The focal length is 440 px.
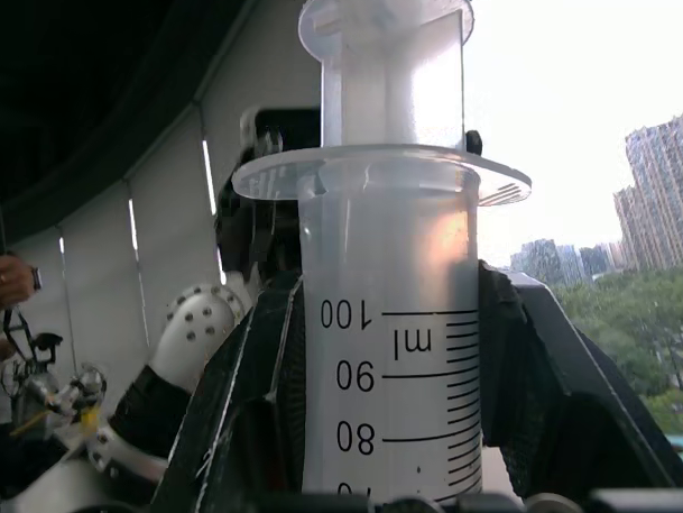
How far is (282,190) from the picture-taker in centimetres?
9.6

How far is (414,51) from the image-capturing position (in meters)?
0.089

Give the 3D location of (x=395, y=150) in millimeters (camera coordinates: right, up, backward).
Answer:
(9, 18, -76)

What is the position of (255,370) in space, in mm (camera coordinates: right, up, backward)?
(-13, -17, -67)

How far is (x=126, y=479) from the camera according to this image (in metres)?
0.278

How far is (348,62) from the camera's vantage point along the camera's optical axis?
0.301 feet

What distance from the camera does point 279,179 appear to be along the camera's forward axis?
0.293 feet

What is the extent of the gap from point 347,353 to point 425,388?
0.050 feet

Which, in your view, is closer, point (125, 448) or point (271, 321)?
point (271, 321)

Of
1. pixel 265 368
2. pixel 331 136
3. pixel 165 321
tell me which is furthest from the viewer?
pixel 165 321

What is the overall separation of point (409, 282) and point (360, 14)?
5.6cm

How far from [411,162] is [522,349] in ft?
0.122

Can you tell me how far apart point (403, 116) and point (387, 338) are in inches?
1.74

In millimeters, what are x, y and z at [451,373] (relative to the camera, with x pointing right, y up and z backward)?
(20, -21, -80)

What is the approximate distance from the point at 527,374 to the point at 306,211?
0.049 m

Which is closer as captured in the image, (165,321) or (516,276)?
(516,276)

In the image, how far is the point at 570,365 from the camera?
62mm

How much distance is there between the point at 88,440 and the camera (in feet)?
0.957

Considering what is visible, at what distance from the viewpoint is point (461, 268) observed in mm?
83

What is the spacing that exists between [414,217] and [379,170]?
11 millimetres

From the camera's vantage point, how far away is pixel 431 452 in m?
0.080

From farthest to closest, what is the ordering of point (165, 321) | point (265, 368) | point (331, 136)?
point (165, 321) → point (331, 136) → point (265, 368)
